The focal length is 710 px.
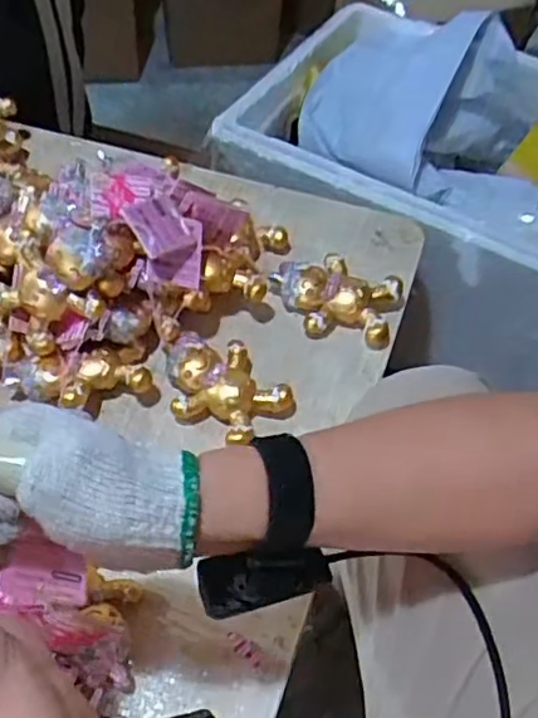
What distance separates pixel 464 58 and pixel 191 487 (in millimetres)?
874

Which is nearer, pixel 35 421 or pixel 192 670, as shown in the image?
pixel 35 421

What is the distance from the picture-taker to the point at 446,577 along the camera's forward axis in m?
0.401

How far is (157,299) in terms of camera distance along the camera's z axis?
0.638m

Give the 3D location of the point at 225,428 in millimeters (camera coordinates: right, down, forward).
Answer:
(-37, 59, 589)

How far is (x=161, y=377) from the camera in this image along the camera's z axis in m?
0.624

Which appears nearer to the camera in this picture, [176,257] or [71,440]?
[71,440]

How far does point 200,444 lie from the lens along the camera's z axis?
59.5 cm

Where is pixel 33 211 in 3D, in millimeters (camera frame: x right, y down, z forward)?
(-195, -119, 596)

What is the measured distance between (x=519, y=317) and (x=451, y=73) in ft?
1.240

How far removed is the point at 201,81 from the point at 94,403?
1.887 meters

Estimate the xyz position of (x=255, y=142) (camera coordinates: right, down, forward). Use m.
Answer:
(-0.017, -0.244, 0.855)

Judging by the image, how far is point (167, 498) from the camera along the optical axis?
0.303 m

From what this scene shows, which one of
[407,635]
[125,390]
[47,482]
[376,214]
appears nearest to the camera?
[47,482]

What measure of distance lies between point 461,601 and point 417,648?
0.047m

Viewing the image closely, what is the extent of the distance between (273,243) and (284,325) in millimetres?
97

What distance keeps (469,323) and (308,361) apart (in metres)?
0.273

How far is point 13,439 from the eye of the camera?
30.4 centimetres

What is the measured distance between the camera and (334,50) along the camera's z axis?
107.4 cm

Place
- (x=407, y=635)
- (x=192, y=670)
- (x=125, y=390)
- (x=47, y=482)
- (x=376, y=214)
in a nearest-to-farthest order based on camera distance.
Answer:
1. (x=47, y=482)
2. (x=407, y=635)
3. (x=192, y=670)
4. (x=125, y=390)
5. (x=376, y=214)

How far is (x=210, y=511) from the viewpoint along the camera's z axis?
0.316m

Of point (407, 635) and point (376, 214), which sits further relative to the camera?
point (376, 214)

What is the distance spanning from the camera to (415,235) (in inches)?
29.99
